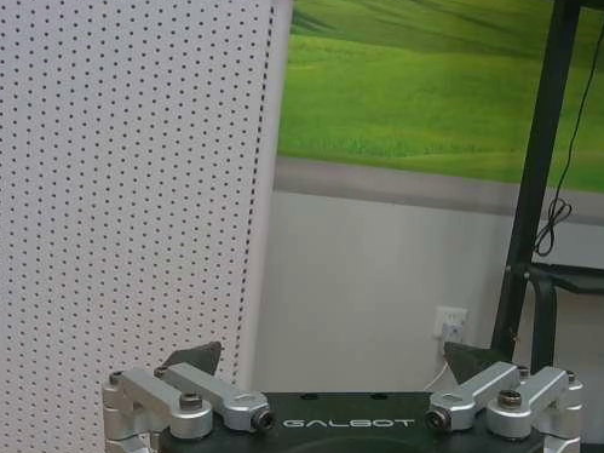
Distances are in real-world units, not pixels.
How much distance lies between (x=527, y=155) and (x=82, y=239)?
960mm

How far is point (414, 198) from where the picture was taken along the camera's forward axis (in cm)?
121.0

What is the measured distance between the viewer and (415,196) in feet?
3.97

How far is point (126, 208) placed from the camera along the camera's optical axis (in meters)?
0.64

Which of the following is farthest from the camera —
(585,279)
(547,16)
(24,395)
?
(547,16)

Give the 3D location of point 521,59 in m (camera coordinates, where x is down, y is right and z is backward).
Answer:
(-0.414, 0.545, -1.182)

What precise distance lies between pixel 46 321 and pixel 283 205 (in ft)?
2.11

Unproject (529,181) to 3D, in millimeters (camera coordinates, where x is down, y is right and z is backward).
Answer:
(-104, 523, -1087)

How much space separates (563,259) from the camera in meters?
1.26

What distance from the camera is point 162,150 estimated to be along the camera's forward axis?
63.6 cm

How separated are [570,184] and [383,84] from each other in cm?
56.4

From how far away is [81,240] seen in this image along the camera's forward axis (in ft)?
2.11

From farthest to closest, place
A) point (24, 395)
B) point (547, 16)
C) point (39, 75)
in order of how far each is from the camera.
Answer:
1. point (547, 16)
2. point (24, 395)
3. point (39, 75)

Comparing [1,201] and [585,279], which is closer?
[1,201]

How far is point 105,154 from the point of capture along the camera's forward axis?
63.1 centimetres

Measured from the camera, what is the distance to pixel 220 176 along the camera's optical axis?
647 mm

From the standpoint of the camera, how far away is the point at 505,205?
4.036ft

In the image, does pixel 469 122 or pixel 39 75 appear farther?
pixel 469 122

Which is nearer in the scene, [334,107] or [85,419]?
[85,419]

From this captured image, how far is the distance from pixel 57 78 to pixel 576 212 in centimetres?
122.9

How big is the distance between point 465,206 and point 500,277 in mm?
220

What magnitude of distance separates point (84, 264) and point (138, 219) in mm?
97

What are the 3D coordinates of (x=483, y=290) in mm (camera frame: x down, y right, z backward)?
(170, 485, -1257)
